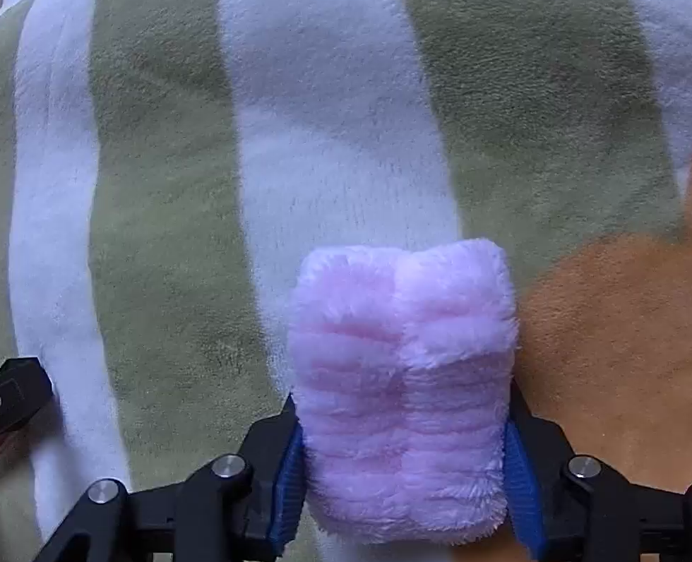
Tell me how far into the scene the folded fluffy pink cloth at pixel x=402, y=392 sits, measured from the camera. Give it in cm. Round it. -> around 9 cm
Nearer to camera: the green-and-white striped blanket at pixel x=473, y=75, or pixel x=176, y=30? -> the green-and-white striped blanket at pixel x=473, y=75
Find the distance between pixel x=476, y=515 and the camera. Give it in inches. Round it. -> around 4 in
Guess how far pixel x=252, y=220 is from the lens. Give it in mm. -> around 139 mm
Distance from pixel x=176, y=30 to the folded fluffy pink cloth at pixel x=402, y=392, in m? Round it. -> around 0.16 m
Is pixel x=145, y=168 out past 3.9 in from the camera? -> yep
